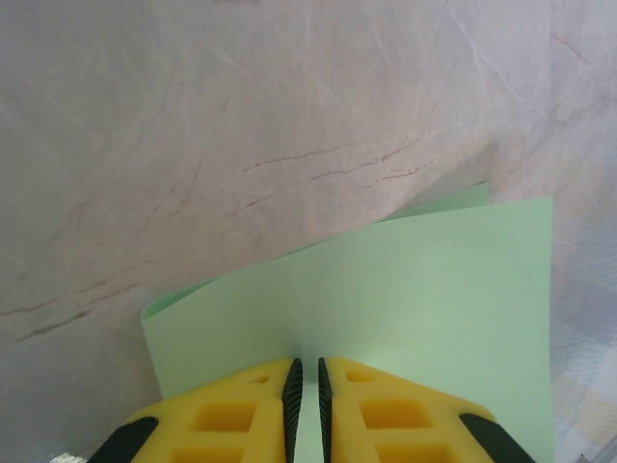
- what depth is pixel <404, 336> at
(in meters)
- Around 0.112 m.
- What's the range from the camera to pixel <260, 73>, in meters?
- Around 0.062 m.
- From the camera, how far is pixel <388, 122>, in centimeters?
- Around 8.0 cm.
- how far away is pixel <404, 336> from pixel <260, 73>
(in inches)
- Around 3.3 in.
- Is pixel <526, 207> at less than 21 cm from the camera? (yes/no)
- Yes.
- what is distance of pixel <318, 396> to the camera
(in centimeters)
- Around 10.1 cm.
